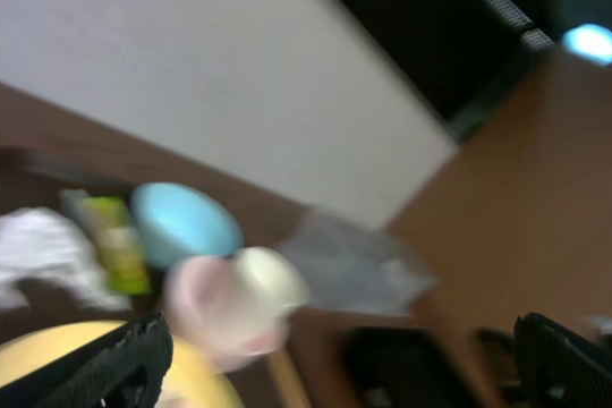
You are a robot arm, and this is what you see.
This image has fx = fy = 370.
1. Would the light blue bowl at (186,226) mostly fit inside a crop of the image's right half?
no
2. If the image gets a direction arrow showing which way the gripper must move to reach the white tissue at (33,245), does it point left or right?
left
